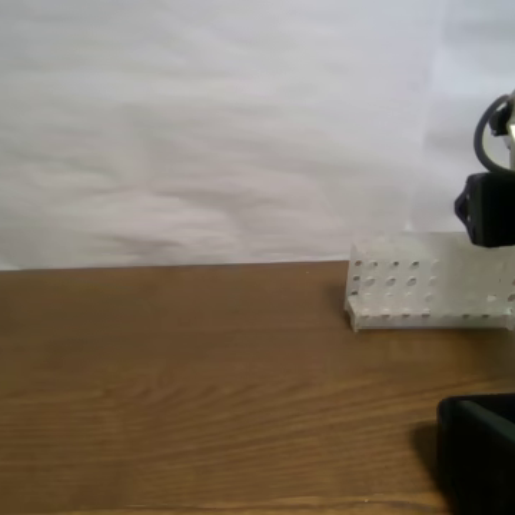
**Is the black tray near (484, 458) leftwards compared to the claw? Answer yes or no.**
no

